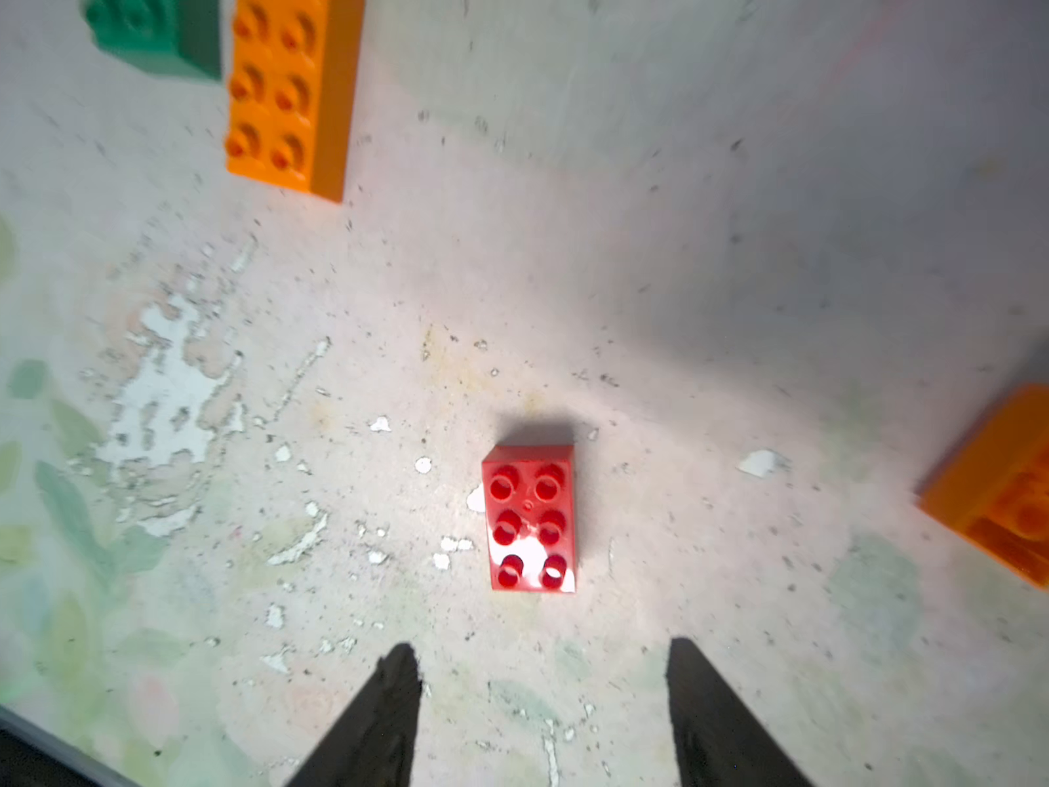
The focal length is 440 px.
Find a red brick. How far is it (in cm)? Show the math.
Position in the image: (530, 519)
Endpoints: (486, 520), (573, 518)
Size in pixels = sqrt((573 - 486)^2 + (520 - 518)^2) = 87 px
Actual size: about 3.0 cm
Distance = focal length * actual size / size in pixels = 440 * 3.0 / 87 = 15.2 cm
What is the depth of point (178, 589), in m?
0.214
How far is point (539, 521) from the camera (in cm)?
15.3
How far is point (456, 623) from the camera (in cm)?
19.1
